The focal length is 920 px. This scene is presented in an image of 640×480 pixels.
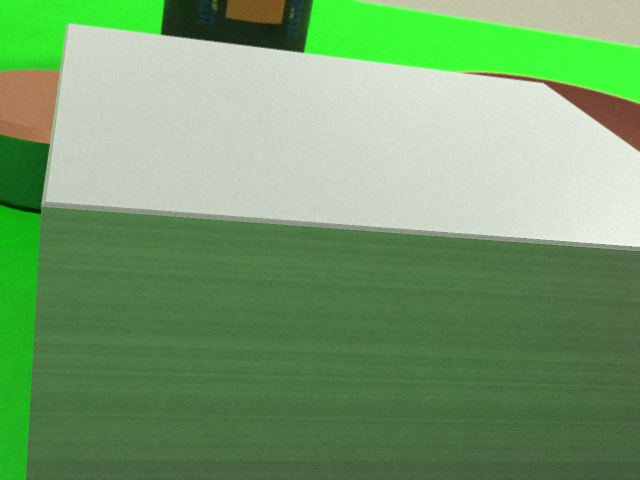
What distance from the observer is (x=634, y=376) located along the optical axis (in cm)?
23.7

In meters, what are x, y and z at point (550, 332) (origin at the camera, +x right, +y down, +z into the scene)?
(0.056, 0.023, 0.224)

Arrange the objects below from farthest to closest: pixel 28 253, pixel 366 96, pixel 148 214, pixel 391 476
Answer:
pixel 28 253
pixel 366 96
pixel 391 476
pixel 148 214

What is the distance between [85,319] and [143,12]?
53.5 centimetres

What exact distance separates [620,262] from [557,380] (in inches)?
1.37

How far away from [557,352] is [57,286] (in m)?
0.121

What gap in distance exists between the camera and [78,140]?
0.708ft

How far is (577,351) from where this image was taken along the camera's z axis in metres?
0.229

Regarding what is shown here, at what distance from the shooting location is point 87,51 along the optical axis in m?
0.284

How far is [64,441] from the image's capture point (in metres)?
0.209

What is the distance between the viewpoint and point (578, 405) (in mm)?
237

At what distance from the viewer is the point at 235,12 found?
50.8 centimetres

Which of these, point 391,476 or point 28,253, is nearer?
point 391,476

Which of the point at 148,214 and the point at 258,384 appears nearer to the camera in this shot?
the point at 148,214

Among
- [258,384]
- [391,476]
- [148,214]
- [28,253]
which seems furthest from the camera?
[28,253]

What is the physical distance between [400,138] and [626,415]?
3.83 inches

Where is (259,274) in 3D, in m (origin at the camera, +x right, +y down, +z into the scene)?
(-0.013, 0.008, 0.200)

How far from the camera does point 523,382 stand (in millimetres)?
230

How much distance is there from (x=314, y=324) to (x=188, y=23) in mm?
349

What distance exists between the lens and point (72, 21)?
62.8 cm

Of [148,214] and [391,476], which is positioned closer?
[148,214]

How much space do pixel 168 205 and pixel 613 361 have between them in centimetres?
12.0

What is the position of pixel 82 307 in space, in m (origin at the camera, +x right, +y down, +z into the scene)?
(-0.050, 0.014, 0.195)
